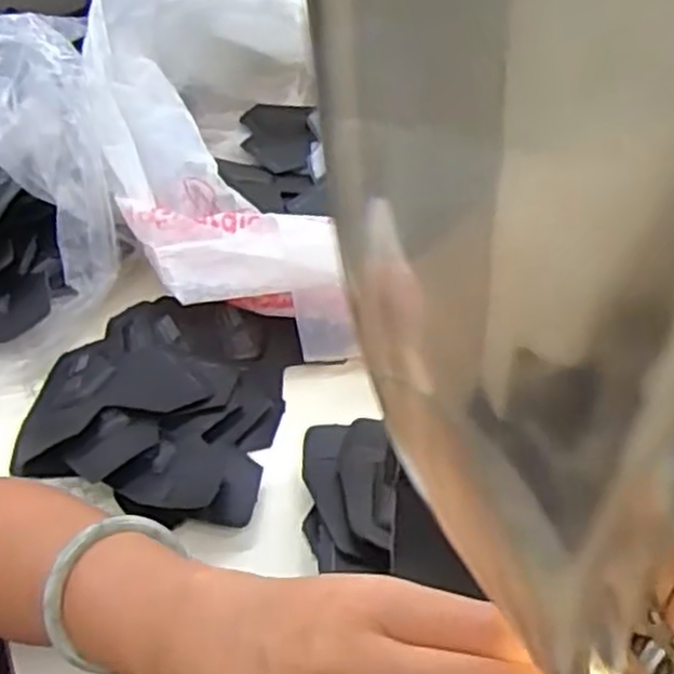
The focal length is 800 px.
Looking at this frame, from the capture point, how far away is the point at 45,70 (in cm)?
52.5

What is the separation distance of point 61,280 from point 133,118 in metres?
0.13

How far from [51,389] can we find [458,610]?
0.40 m

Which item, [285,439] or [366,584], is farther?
[285,439]

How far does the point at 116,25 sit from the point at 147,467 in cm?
38.3

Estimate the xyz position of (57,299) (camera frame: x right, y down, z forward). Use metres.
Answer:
(-0.197, -0.027, 0.550)

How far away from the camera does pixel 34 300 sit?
0.55 m

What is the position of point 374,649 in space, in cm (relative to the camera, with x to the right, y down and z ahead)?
(0.8, 7.2, 18.3)

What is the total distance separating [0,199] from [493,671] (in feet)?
1.80

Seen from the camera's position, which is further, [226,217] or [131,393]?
[226,217]

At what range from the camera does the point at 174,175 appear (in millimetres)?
553

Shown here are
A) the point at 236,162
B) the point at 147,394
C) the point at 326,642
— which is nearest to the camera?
the point at 326,642

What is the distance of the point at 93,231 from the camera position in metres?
0.55

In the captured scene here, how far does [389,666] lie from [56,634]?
17.2 centimetres

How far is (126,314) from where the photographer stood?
567 mm

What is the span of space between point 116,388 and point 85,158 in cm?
15.7

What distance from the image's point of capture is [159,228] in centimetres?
53.4

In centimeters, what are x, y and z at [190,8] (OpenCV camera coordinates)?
(-13.2, -29.5, 71.5)

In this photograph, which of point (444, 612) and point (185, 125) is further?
point (185, 125)

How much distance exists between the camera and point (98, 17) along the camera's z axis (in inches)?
23.52

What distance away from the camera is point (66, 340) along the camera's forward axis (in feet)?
1.78

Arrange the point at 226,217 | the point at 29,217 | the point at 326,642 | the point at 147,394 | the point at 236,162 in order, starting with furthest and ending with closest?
the point at 236,162, the point at 29,217, the point at 226,217, the point at 147,394, the point at 326,642

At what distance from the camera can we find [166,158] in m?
0.56
